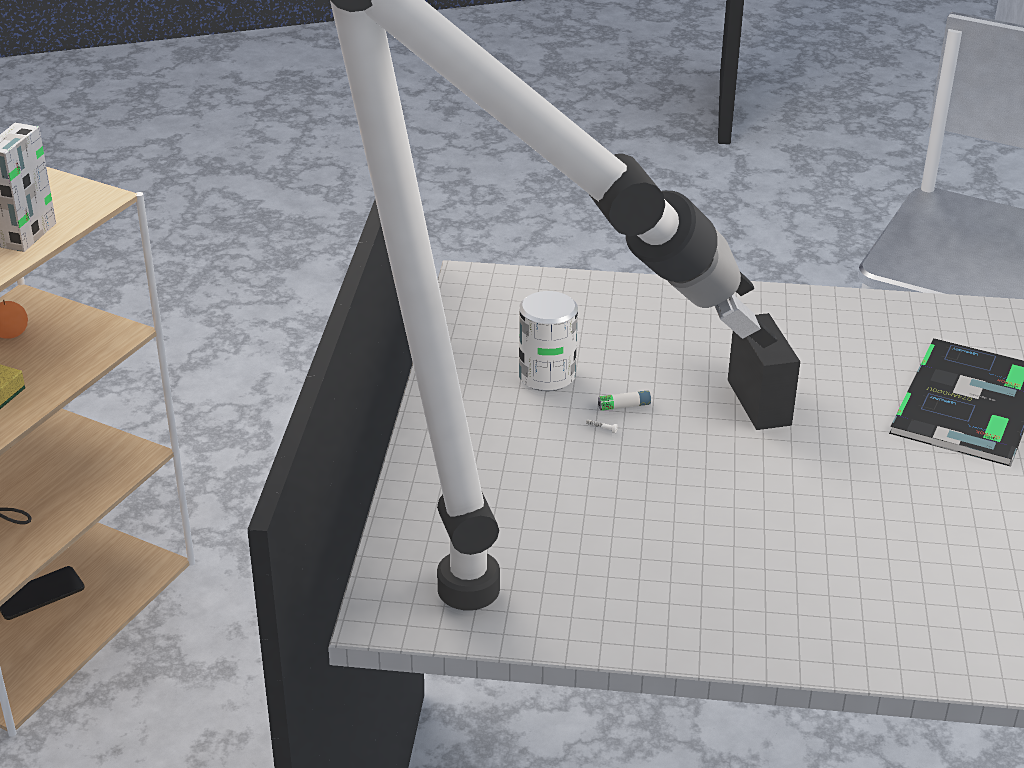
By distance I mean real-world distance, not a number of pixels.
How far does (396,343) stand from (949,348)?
0.757 metres

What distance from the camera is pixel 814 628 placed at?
1725mm

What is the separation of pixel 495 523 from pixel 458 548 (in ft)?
0.154

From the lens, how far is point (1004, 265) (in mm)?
3201

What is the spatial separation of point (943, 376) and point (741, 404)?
27.0 cm

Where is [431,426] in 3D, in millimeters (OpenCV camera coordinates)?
(-80, 42, 1612)

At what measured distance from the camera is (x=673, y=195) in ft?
4.828

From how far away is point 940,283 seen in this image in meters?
3.144

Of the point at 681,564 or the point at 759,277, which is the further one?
the point at 759,277

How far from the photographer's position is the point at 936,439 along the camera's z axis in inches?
78.06

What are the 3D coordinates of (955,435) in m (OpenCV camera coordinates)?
(0.543, 0.063, 1.985)

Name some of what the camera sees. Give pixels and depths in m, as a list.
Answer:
- box (765, 377): 1.964 m
- battery (624, 400): 2.035 m

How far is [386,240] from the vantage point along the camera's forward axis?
1.482m

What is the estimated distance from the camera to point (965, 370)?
209.9cm

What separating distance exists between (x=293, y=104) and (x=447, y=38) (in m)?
3.573

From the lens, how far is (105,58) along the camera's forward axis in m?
5.077

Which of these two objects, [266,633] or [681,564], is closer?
[266,633]

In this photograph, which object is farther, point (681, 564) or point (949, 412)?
point (949, 412)
